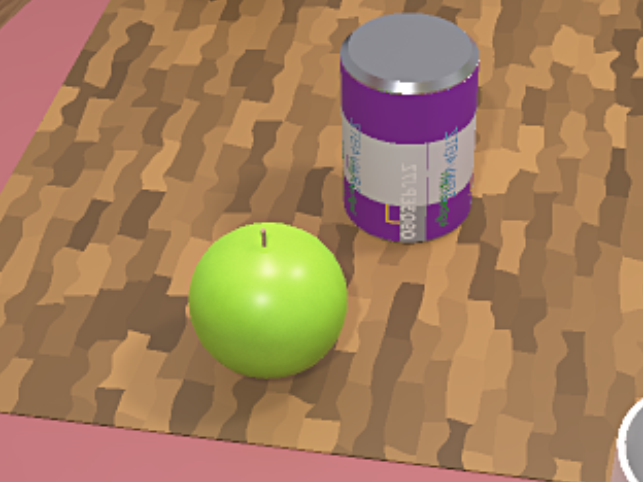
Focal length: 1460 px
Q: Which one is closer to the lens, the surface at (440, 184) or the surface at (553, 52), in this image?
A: Going with the surface at (440, 184).
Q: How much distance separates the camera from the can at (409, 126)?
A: It's about 77 centimeters away.
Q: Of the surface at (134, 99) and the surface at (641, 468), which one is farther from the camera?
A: Farther: the surface at (134, 99)
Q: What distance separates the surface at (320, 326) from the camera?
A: Maybe 71 centimeters.
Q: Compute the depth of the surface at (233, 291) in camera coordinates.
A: The depth is 71 centimeters.
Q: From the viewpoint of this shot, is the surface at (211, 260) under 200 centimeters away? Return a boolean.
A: true
